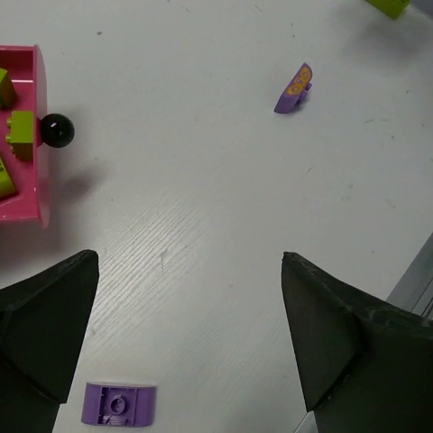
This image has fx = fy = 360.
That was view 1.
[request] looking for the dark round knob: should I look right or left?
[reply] left
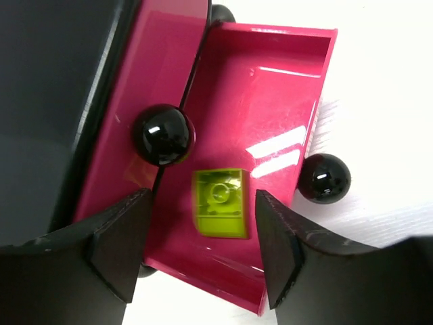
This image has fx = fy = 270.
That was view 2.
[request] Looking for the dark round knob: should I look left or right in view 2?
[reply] right
